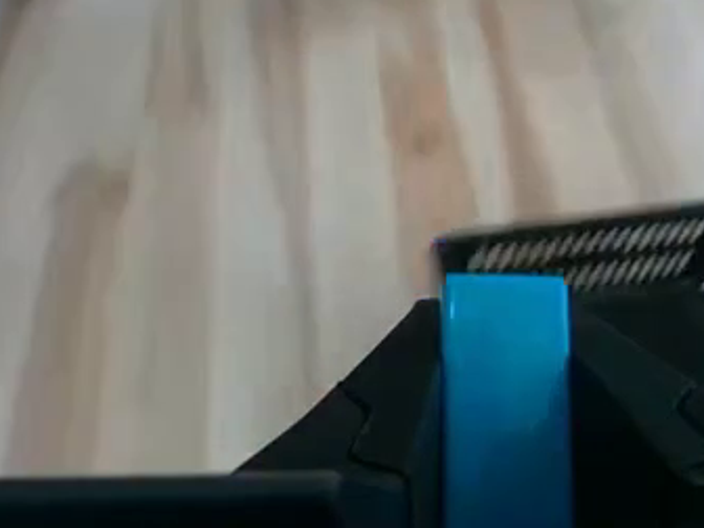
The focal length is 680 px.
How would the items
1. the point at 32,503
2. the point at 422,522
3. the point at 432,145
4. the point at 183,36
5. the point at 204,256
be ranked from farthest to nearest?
1. the point at 183,36
2. the point at 432,145
3. the point at 204,256
4. the point at 422,522
5. the point at 32,503

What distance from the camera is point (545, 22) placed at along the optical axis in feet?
1.429

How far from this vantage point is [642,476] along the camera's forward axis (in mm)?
65

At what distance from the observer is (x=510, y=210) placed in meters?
0.356

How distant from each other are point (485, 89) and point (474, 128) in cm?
3.4

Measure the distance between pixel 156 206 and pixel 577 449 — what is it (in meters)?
0.305

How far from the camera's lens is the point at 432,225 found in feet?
1.151

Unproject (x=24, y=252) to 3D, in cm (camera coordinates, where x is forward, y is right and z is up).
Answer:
(34.2, -15.2, 0.6)

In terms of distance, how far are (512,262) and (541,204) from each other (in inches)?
2.92

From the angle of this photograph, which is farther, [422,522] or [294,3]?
[294,3]

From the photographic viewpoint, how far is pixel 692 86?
40.5 cm

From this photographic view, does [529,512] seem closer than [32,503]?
No

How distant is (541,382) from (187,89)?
13.95 inches

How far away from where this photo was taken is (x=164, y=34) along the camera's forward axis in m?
0.422

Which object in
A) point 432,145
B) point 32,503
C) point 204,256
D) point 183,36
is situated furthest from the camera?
point 183,36

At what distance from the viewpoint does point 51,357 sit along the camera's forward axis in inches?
12.39

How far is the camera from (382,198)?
35.9cm

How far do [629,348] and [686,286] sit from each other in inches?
10.95

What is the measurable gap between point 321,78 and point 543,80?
0.135m

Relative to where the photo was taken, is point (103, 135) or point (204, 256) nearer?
point (204, 256)

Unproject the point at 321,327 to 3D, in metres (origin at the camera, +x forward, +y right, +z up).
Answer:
(0.322, -0.013, -0.029)

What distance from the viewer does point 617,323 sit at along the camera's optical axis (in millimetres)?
319

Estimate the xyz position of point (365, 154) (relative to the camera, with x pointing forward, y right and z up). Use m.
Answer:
(0.375, 0.008, 0.060)
